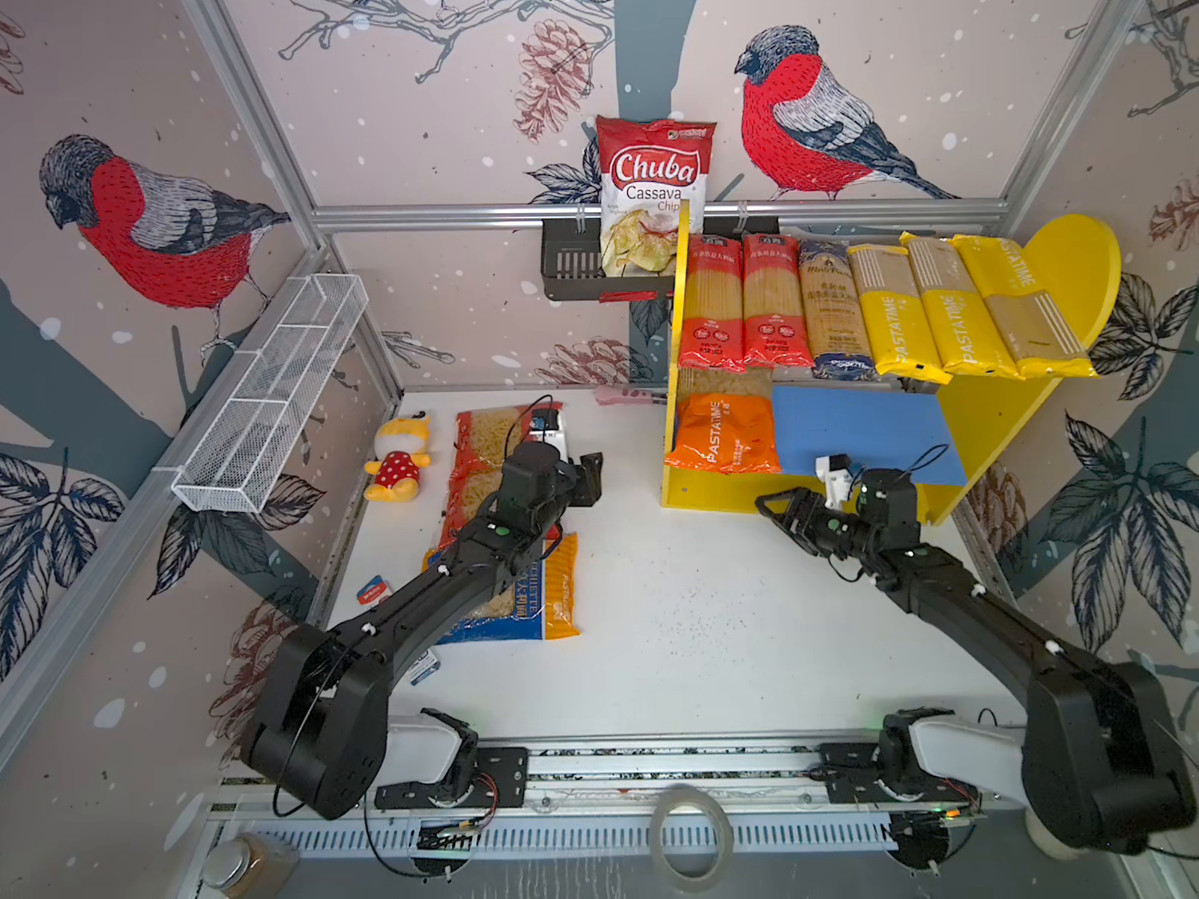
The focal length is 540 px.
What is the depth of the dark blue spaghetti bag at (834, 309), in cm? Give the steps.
Endpoints: (804, 314), (863, 304)
Physical size ~ 8.5 cm
Apparent size = sqrt((863 - 804)**2 + (314 - 304)**2) = 60 px
Depth = focal length * physical size / apparent size = 540 * 8.5 / 60 = 76.5 cm
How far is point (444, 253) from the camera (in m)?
1.027
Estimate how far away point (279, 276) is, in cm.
91.7
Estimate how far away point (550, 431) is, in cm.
73.3
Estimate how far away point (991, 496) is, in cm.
102.3
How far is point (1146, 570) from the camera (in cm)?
71.1
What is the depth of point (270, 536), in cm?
85.9
